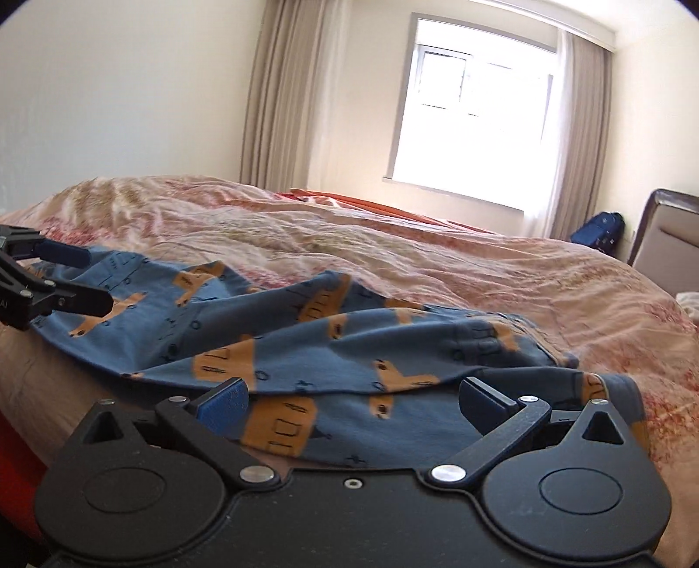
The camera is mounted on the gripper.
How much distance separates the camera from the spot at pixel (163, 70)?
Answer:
142.6 cm.
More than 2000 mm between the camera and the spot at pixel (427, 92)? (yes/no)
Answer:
Yes.
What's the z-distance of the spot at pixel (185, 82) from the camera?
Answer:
166.9 cm.
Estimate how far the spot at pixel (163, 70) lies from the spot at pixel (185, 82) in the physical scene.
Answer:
25.0 cm.
